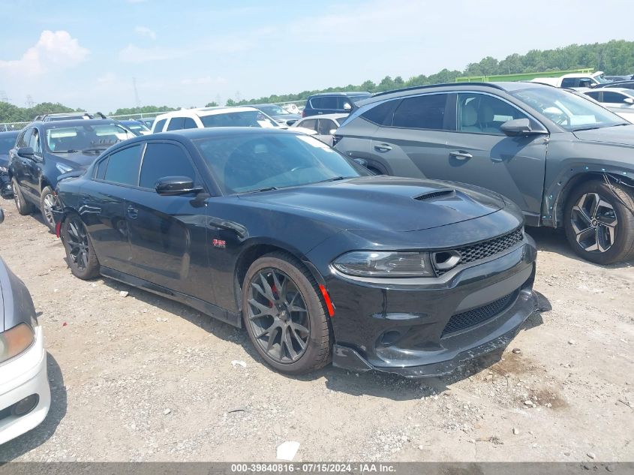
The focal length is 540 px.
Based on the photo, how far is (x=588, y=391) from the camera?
3164 mm

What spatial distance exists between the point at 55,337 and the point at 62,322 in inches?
12.9

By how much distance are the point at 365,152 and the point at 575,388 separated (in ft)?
14.0

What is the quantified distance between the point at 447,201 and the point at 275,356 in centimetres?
153

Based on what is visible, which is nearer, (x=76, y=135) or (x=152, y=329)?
(x=152, y=329)

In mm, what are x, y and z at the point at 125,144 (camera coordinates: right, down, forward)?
(-1837, -893, 5148)

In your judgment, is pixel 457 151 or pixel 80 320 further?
pixel 457 151

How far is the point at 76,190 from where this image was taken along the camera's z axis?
552 cm

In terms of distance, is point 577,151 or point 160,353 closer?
point 160,353

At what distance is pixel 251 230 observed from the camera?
3502mm

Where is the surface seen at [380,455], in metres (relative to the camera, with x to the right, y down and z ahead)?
(0.32, 1.11, 2.72)

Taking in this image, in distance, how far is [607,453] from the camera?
8.62 ft

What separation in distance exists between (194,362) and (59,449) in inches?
42.4

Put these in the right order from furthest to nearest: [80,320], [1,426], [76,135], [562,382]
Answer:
1. [76,135]
2. [80,320]
3. [562,382]
4. [1,426]

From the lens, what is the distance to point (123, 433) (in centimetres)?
308

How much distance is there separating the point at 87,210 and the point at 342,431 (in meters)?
3.62

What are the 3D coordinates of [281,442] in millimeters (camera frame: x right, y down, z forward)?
(-191, 1107, 2896)

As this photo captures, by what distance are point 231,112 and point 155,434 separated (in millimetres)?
8872

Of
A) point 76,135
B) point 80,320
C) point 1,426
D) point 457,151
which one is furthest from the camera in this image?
point 76,135

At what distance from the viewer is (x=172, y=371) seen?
3.77 m

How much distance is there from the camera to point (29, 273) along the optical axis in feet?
21.1

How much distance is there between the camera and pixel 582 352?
3.61 meters

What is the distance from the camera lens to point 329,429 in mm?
2971
